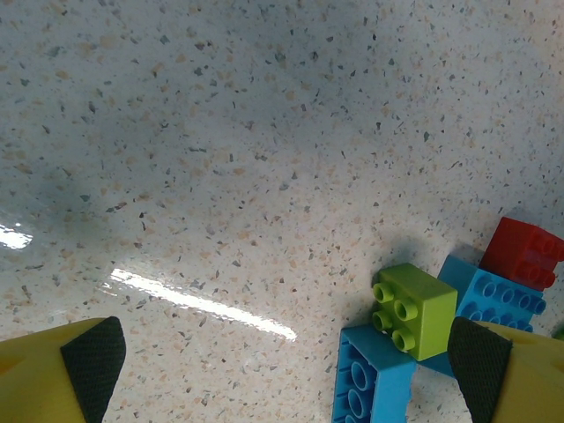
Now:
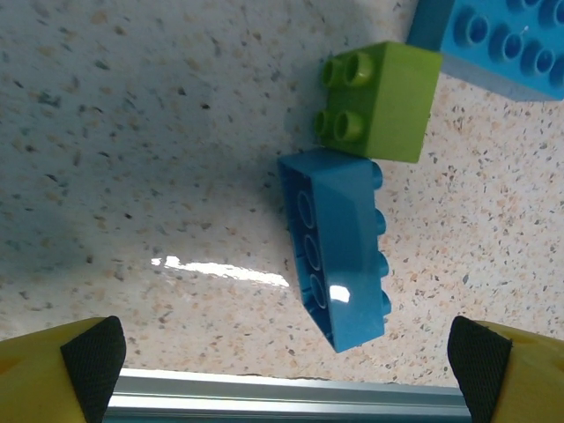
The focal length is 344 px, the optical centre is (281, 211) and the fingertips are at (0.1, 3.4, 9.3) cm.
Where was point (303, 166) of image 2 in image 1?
[364, 351]
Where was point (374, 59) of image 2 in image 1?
[416, 308]
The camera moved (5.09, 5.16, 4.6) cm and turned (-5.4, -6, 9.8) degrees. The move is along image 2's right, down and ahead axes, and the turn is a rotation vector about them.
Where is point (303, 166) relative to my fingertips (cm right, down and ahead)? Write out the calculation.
Match in image 1: (364, 351)
Lens distortion: small
Without the rotation = (364, 351) rotated by (5.4, 6, -9.8) degrees = (420, 300)
Disparity in y = 300 - 166 = 134 px
Pixels from centre = 300 - 211 = 89 px
Depth = (focal length * move down - pixels from centre * move ahead) / disparity = (344 * 5.16 - 89 * 4.6) / 134 = (1775.04 - 409.4) / 134 = 1365.64 / 134 = 10.2 cm
Right of the camera = (x - centre x) * depth / focal length = (303 - 281) * 10.2 / 344 = 0.7 cm
Down from the camera = (y - centre y) * depth / focal length = (166 - 211) * 10.2 / 344 = -1.3 cm
From the fingertips = (right, down, depth) - fingertips = (0.7, -1.3, 10.2) - (0.1, 3.4, 9.3) = (0.6, -4.7, 0.9) cm
If I closed now, would that point be between the fingertips? no
